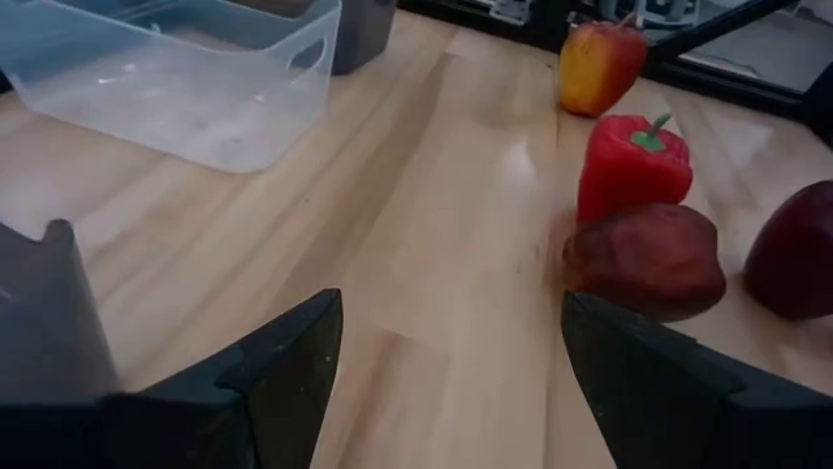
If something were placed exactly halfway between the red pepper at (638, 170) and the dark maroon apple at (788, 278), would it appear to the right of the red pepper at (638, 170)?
yes
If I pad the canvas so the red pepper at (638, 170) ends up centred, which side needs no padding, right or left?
left
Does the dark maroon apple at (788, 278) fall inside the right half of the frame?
yes
